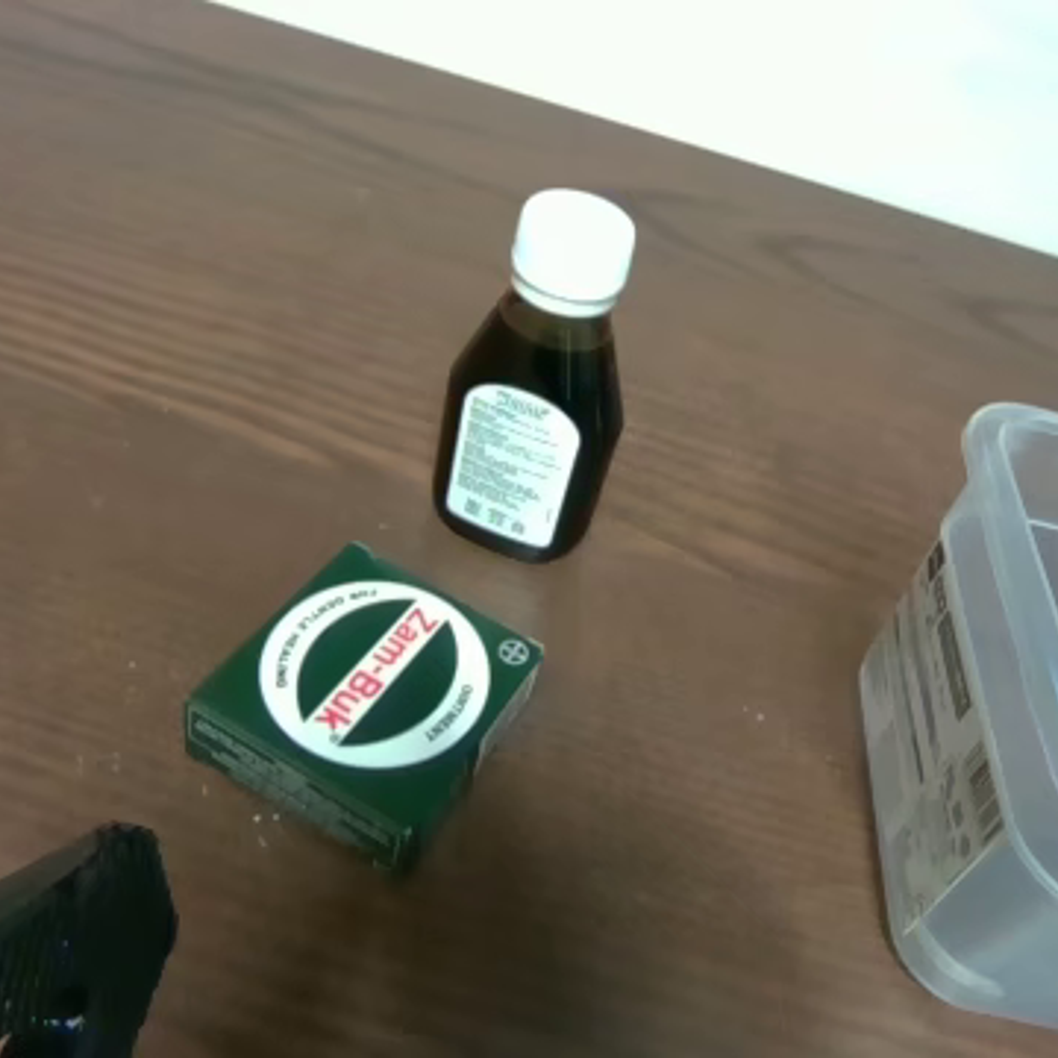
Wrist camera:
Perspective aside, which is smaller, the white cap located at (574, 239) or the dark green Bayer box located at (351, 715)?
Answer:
The white cap.
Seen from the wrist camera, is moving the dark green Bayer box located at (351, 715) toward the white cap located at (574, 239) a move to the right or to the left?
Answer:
Right.
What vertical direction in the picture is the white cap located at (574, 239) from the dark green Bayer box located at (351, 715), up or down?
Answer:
Up.
